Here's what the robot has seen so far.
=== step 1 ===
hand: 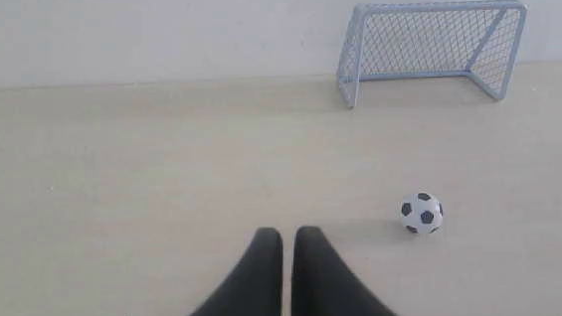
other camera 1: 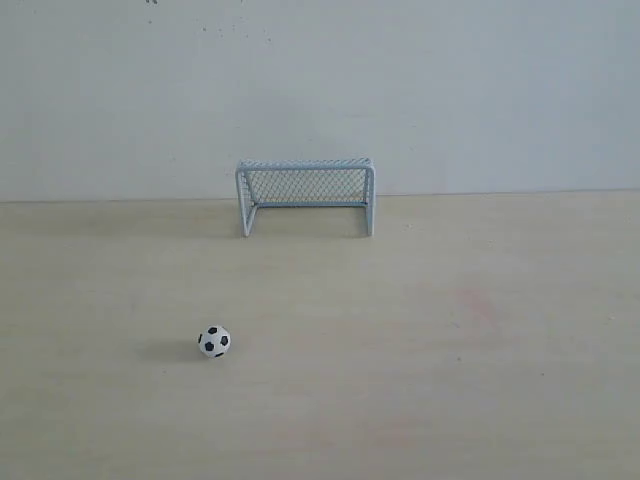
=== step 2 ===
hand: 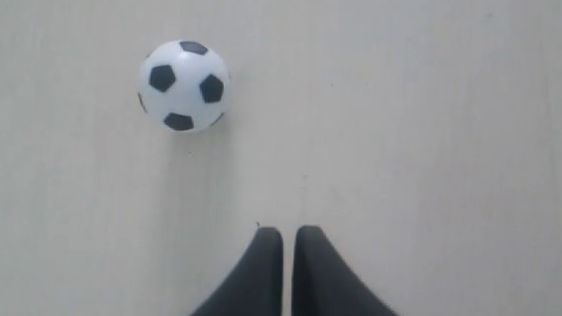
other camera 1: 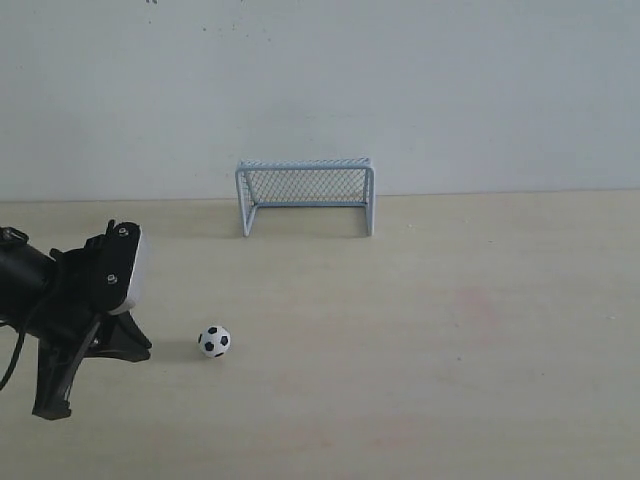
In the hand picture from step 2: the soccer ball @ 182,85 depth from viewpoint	16.9 centimetres
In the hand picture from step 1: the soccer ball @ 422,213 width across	3.3 centimetres
